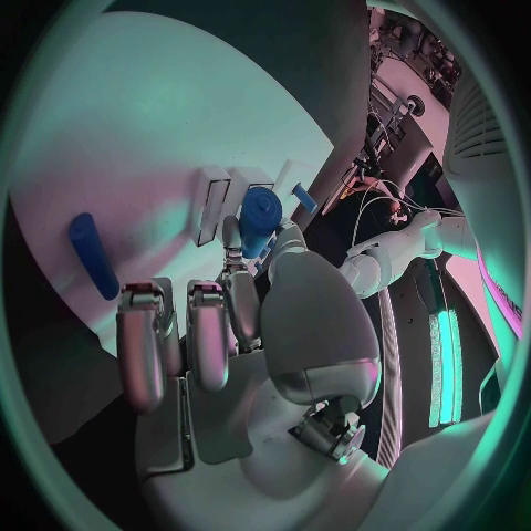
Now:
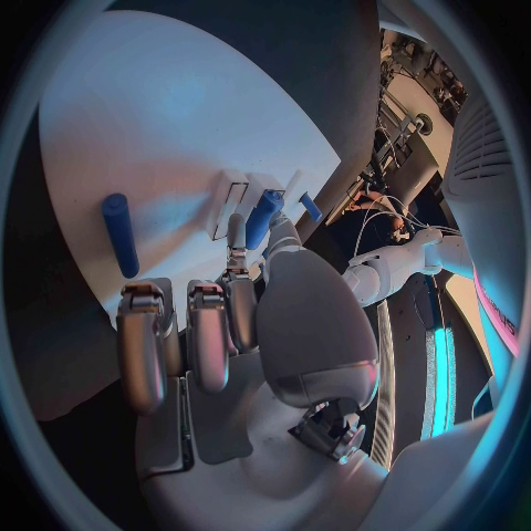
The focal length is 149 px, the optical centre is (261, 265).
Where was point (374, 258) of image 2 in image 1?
[373, 246]
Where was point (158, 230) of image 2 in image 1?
[136, 244]
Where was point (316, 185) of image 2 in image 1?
[309, 175]
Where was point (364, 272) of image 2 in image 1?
[363, 262]
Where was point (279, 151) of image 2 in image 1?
[264, 140]
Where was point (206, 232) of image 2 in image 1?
[190, 239]
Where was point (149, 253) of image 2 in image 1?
[129, 269]
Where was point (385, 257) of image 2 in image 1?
[384, 244]
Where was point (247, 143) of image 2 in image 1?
[225, 135]
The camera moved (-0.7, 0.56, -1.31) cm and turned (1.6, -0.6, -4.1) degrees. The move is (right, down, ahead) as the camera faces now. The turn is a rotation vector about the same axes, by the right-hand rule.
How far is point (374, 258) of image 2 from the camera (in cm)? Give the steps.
Same point in image 1: (373, 246)
Lens distortion: too large to triangulate
Estimated depth ~ 31.7 cm
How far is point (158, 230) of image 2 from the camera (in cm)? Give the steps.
Same point in image 1: (136, 244)
Lens distortion: too large to triangulate
Estimated depth ~ 9.5 cm
